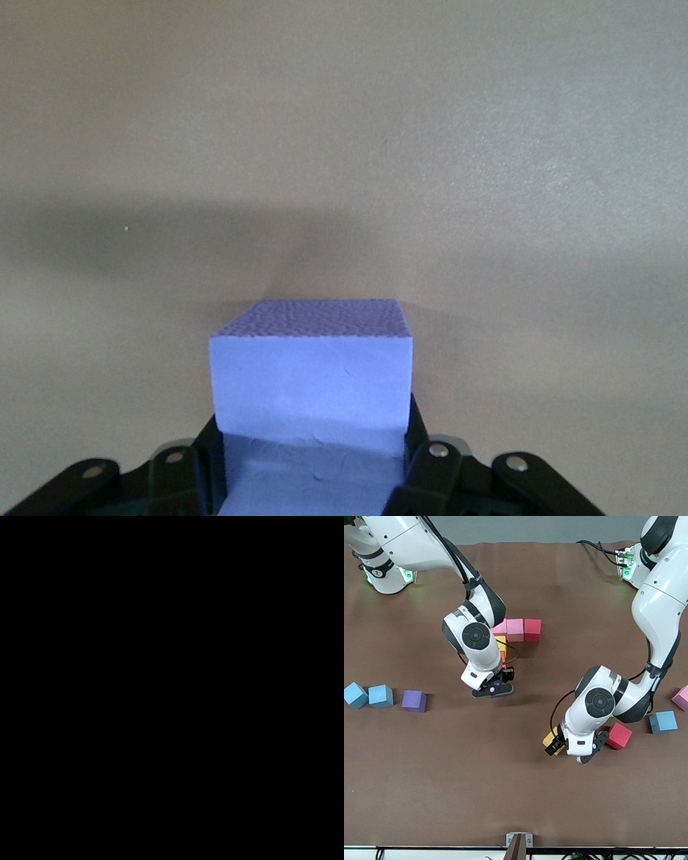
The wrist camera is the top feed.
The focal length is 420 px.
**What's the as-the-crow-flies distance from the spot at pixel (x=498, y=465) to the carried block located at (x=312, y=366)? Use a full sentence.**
A straight line from the spot at pixel (x=498, y=465) to the carried block located at (x=312, y=366) would be 55 mm long.

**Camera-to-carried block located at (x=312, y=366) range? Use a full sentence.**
The carried block located at (x=312, y=366) is at a depth of 118 mm.

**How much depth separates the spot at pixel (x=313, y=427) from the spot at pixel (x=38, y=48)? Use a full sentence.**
The spot at pixel (x=38, y=48) sits deeper in the scene than the spot at pixel (x=313, y=427), by 47 mm.

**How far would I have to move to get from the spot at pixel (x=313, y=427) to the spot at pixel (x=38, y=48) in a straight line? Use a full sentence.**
Between the spot at pixel (x=313, y=427) and the spot at pixel (x=38, y=48), the distance is 185 mm.

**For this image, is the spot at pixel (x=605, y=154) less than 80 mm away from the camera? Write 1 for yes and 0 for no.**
0

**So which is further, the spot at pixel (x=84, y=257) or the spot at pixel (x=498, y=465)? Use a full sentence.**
Ranking the spot at pixel (x=84, y=257) and the spot at pixel (x=498, y=465) by depth, the farther comes out as the spot at pixel (x=84, y=257).

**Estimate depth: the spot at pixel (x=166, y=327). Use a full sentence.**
Seen from the camera, the spot at pixel (x=166, y=327) lies at a depth of 182 mm.

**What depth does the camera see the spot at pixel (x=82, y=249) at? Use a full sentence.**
Measured from the camera, the spot at pixel (x=82, y=249) is 181 mm away.

